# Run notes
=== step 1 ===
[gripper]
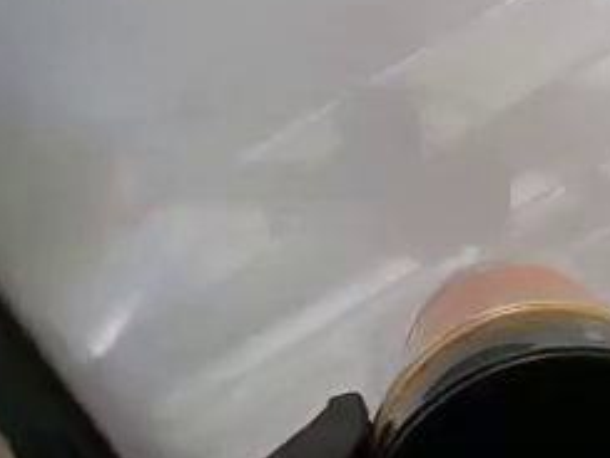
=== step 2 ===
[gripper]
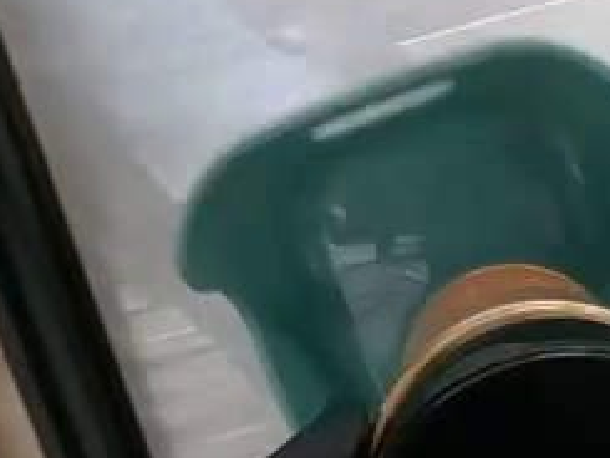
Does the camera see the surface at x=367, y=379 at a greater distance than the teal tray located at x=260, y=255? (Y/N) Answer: Y
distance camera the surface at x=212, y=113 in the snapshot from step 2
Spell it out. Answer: twenty-four centimetres
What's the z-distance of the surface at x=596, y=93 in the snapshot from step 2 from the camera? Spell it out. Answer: sixteen centimetres
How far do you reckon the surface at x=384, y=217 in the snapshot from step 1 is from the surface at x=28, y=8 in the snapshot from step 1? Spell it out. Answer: fifteen centimetres
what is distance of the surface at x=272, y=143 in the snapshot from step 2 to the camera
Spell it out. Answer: seventeen centimetres
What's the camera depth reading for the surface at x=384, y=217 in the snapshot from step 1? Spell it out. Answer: thirty-two centimetres
